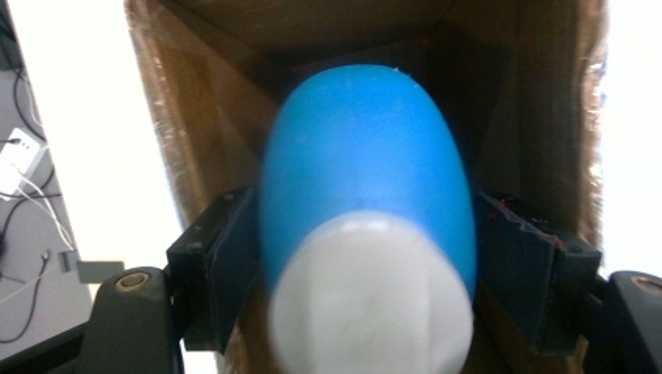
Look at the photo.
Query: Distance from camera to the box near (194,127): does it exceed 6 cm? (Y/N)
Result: Y
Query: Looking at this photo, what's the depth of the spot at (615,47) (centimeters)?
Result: Depth: 21.0 cm.
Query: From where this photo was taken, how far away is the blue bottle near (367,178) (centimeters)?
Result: That's 7.6 cm.
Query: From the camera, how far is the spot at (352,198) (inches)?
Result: Maybe 2.9 in.
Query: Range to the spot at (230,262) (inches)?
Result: About 3.0 in.
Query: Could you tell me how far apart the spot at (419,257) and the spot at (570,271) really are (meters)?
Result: They're about 0.033 m apart.
